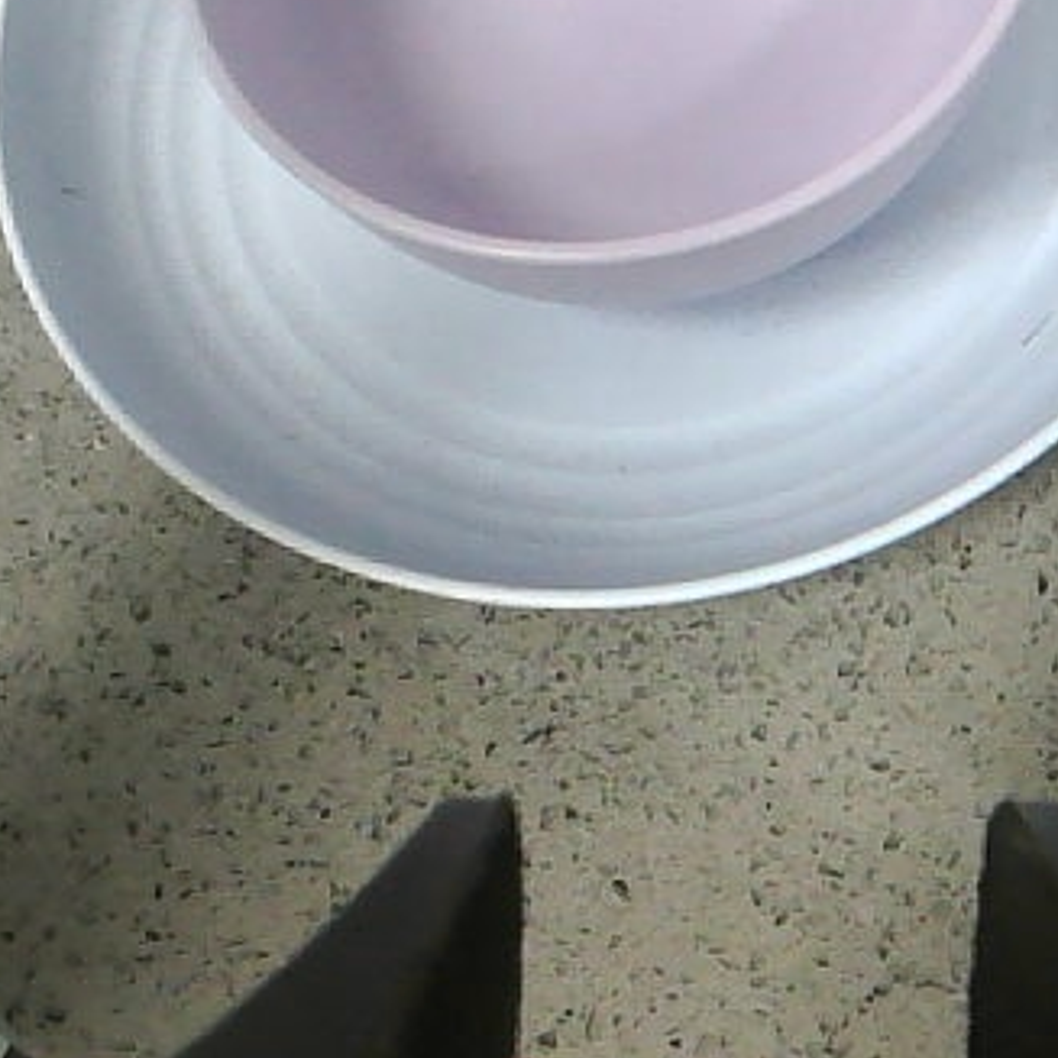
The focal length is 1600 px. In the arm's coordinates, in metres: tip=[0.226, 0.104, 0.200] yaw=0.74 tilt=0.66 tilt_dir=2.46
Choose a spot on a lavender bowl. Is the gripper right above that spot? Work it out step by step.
Lavender bowl: at (600, 43)
Spot straight below the gripper: (840, 944)
Error right in the image ≈ -0.043 m
Error up in the image ≈ 0.159 m
Image right, in the arm's axes = (cos(yaw), sin(yaw)) = (cos(0.74), sin(0.74)) = (0.738, 0.674)
Image up, in the arm's axes = (-sin(yaw), cos(yaw)) = (-0.674, 0.738)
Move = error right × image right + error up × image up = -0.043 × (0.738, 0.674) + 0.159 × (-0.674, 0.738) = (-0.139, 0.088) m
Goal = tip + move = (0.226, 0.104) + (-0.139, 0.088) = (0.087, 0.192) m
Distance to move = √((-0.139)² + 0.088²) = 0.165 m
Lined up (within 0.02 m)? 0.165 ≥ 0.02, so no
